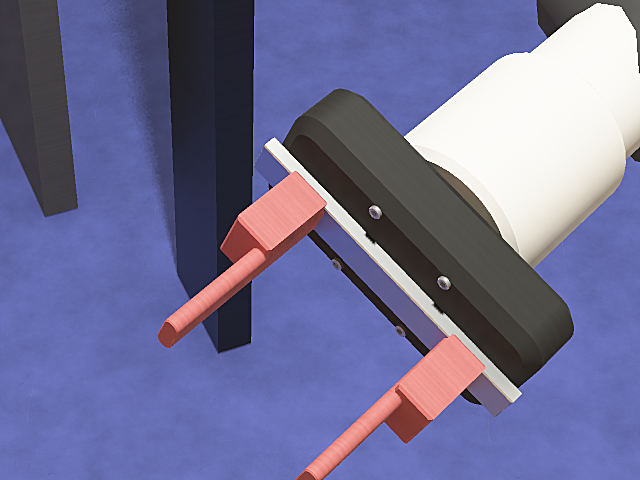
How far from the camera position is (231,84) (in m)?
1.43

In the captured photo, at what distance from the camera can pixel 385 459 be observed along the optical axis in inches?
63.04

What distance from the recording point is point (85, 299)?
1.74m

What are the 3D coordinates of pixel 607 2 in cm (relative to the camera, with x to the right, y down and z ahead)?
(11.4, -9.4, 61.2)

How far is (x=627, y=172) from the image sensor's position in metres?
1.93

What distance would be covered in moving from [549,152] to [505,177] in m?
0.02

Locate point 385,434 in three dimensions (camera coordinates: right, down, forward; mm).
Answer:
(69, 205, 1624)

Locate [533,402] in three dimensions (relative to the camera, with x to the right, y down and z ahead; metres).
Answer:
(0.230, 0.175, 1.663)

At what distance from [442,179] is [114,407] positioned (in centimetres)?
114.3

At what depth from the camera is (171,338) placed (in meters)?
0.51

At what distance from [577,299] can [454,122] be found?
4.092 feet

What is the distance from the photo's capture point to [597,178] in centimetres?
56.9

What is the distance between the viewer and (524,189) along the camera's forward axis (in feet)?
1.78

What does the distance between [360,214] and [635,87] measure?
125 mm

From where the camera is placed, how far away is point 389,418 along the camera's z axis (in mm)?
534

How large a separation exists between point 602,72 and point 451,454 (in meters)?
1.07

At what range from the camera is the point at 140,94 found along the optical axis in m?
2.00

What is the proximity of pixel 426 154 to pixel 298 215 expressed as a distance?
0.05 meters
